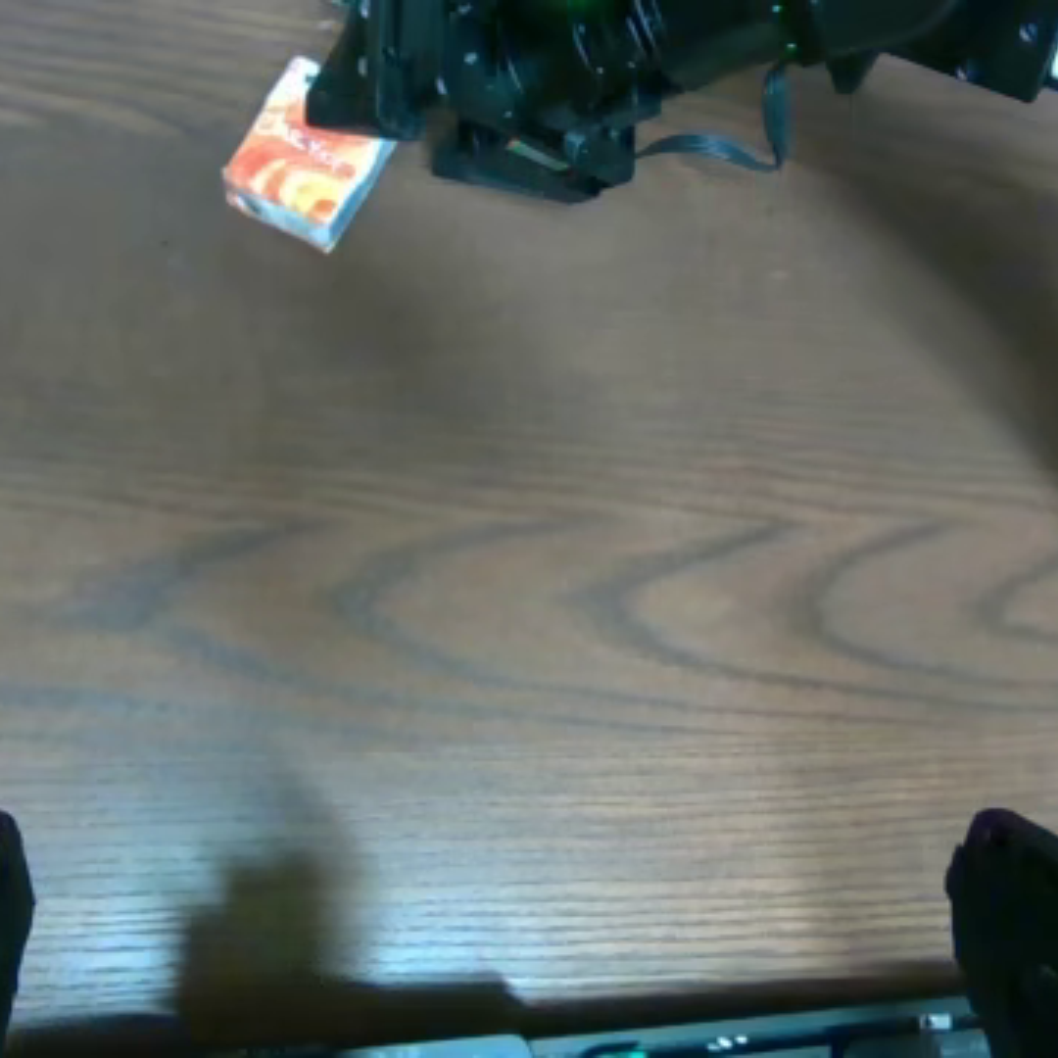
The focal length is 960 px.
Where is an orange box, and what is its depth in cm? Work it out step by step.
Location: (301, 171)
Edge pixels: (255, 123), (368, 192)
Apparent size = √((368 - 255)² + (192 - 123)²) = 132 px
Physical size ≈ 5.6 cm
Depth = focal length · physical size / apparent size = 960 · 5.6 / 132 = 40.7 cm
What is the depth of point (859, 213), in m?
0.497
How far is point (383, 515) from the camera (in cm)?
41.8
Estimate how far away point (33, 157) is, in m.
0.421
